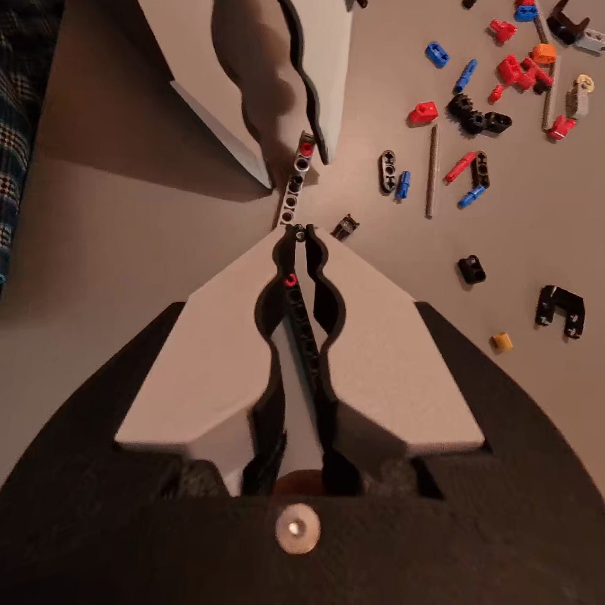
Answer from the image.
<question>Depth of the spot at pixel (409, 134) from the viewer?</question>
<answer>20.9 cm.</answer>
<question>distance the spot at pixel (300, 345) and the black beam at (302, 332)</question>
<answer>0.6 cm.</answer>
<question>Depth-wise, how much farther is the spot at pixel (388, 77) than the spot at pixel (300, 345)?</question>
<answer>3.0 cm.</answer>
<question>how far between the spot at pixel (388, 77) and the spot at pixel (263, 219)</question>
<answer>11.5 cm.</answer>
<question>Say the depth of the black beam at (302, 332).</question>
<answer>18.0 cm.</answer>
